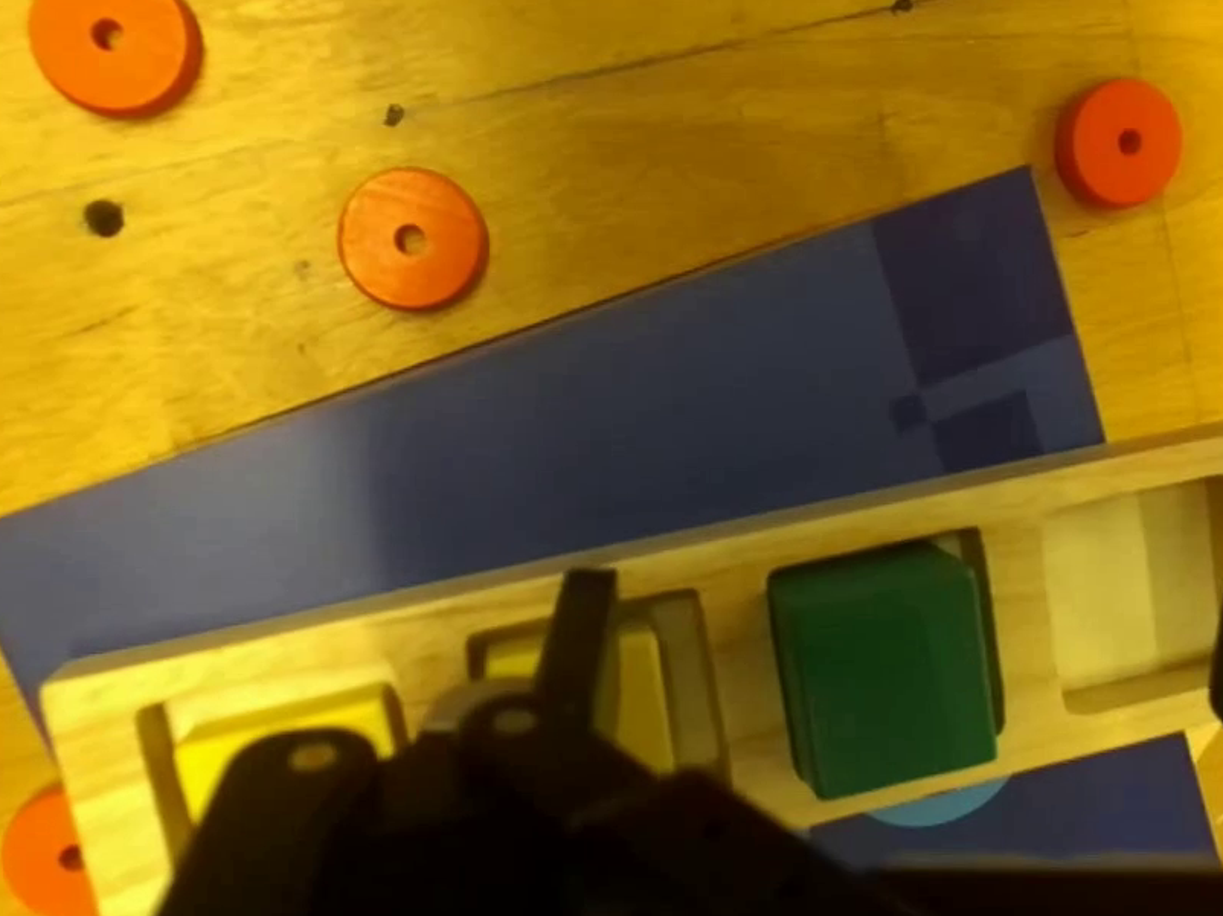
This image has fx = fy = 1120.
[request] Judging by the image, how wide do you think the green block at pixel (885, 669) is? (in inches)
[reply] 1.4 in
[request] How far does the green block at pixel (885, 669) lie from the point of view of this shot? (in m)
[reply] 0.182 m
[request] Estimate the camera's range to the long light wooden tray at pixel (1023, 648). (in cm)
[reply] 20.3 cm
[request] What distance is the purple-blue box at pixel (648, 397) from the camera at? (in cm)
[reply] 19.3 cm
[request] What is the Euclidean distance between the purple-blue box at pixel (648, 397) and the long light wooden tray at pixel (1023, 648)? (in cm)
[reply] 8.2 cm
